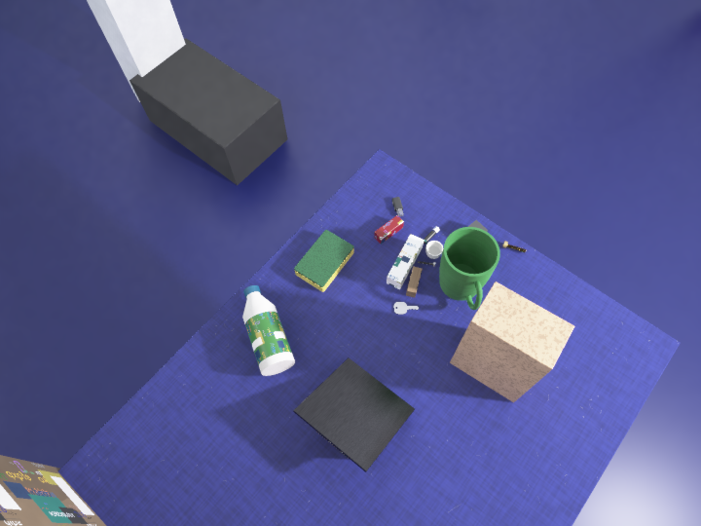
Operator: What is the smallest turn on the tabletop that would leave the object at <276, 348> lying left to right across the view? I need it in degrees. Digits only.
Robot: 68
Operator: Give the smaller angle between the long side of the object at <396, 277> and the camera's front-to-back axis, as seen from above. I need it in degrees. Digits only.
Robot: 30
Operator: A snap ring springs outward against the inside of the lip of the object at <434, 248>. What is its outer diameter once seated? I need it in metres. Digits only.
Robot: 0.031
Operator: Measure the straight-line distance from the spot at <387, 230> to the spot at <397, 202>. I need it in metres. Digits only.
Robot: 0.081
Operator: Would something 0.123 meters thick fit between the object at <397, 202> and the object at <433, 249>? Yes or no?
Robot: No
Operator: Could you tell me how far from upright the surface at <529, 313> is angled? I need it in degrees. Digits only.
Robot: 90
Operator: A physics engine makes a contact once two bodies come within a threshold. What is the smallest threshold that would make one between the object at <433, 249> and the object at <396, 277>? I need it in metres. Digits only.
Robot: 0.008
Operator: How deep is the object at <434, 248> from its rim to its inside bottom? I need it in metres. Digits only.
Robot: 0.016
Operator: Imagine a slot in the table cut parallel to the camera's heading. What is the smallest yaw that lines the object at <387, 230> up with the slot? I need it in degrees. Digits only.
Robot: 53
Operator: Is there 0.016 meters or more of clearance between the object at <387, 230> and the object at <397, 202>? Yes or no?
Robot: No
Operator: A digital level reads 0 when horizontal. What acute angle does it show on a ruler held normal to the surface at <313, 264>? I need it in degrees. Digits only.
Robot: 90
